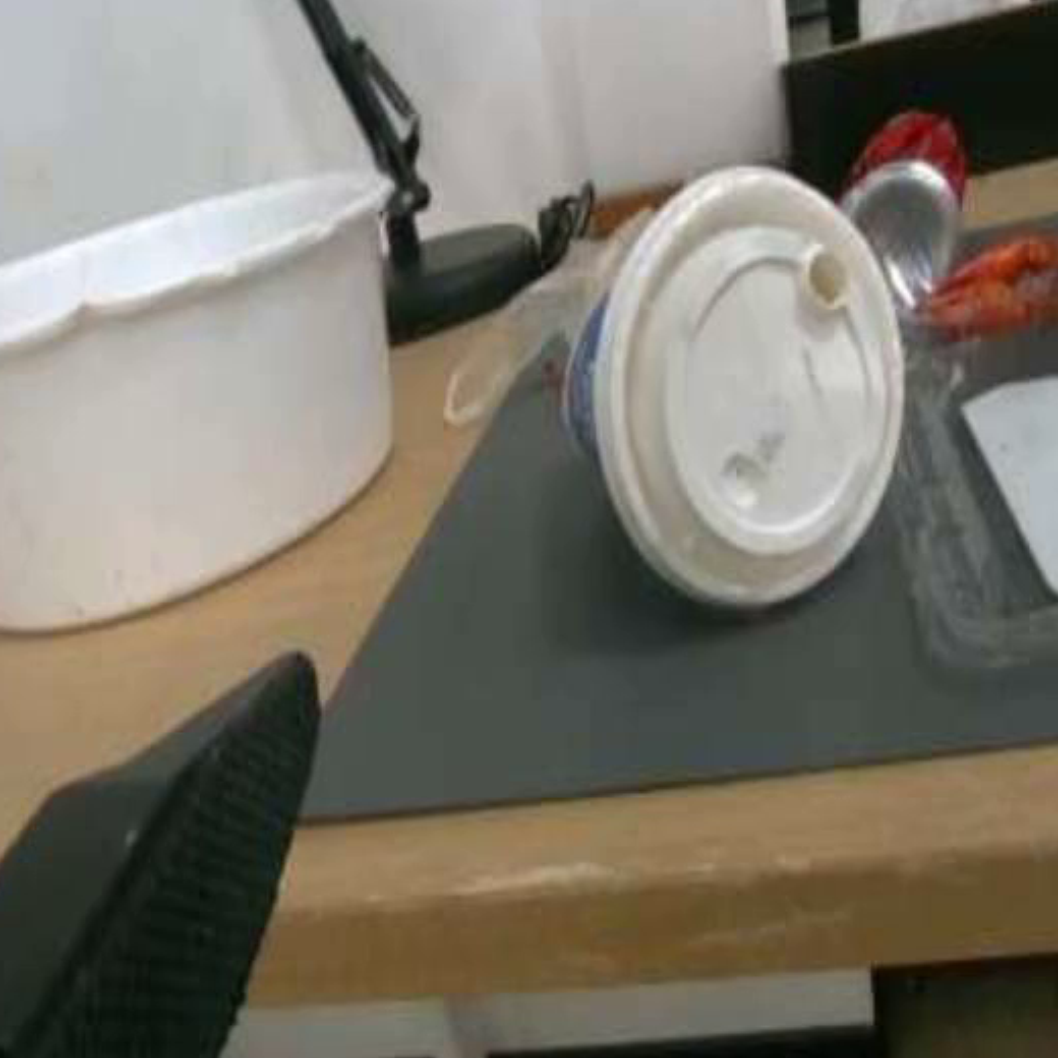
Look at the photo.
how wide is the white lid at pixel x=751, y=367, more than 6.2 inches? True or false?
false
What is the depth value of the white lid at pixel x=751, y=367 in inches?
10.2
